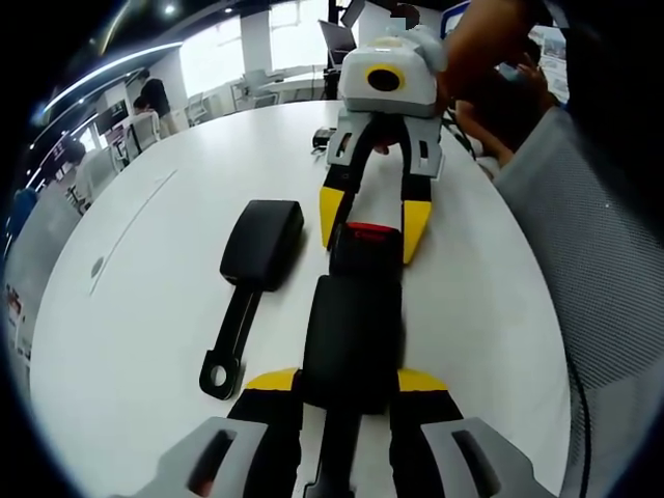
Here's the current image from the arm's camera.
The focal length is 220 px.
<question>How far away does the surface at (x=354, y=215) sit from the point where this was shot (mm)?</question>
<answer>204 mm</answer>
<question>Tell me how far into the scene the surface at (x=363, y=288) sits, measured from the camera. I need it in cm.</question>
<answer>11.3 cm</answer>
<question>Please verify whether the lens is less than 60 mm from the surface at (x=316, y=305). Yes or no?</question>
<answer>no</answer>
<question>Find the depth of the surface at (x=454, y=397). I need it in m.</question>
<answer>0.108 m</answer>
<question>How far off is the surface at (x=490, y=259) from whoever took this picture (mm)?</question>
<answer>171 mm</answer>
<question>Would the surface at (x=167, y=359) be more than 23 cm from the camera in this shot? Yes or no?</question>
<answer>no</answer>
